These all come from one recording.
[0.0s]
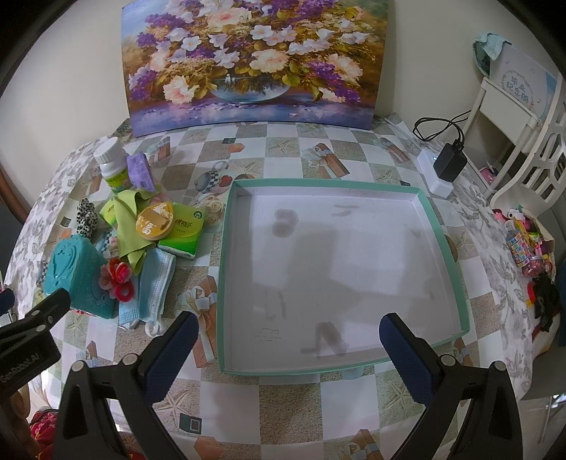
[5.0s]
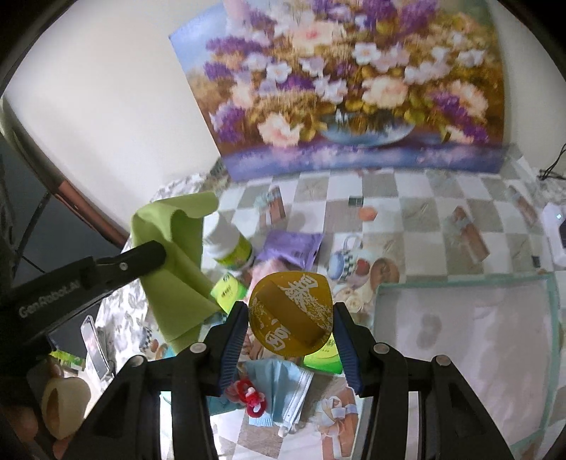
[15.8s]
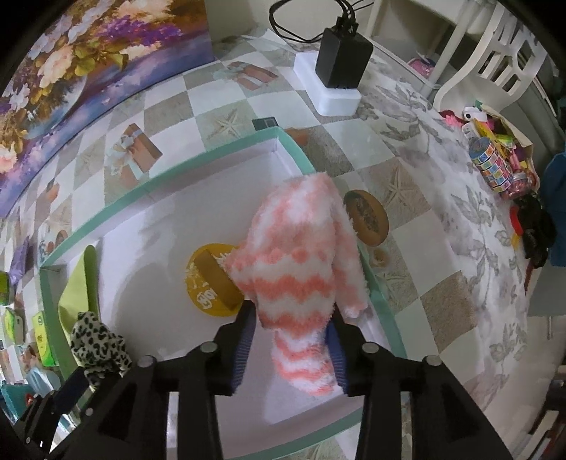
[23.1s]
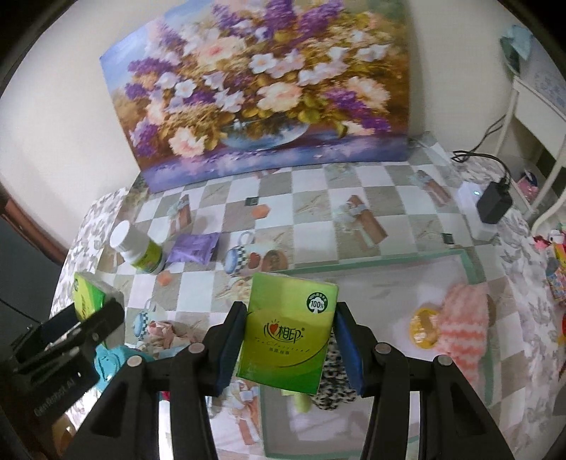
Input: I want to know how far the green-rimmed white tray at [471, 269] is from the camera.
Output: 0.223 m
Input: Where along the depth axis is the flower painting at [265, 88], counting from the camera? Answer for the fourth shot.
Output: 0.300 m
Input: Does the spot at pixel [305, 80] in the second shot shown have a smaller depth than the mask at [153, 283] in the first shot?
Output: No
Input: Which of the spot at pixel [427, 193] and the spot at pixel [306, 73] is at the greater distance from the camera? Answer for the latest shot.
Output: The spot at pixel [427, 193]
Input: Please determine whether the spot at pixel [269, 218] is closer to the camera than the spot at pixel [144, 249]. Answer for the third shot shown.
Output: Yes
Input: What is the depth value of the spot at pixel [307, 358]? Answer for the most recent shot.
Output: 0.107 m
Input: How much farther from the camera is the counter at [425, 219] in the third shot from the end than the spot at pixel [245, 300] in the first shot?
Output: 0.050 m
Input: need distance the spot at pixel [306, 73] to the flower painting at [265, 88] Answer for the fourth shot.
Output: 0.076 m
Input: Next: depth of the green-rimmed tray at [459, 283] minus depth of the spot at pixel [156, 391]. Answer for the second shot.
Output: 0.145 m
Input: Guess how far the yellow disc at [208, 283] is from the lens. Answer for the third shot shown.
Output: 0.139 m
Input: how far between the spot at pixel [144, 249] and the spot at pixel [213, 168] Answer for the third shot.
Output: 0.092 m
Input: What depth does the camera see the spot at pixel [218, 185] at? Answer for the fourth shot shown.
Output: 0.424 m
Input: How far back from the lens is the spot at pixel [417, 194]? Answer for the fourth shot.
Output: 0.332 m
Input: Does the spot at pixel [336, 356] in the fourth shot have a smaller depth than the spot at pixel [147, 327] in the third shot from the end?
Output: Yes
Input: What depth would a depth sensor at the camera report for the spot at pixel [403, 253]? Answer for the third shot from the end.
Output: 0.269 m
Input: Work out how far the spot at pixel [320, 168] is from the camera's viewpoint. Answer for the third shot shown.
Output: 0.190 m
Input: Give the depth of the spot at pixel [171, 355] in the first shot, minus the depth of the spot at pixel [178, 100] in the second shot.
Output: -0.338 m
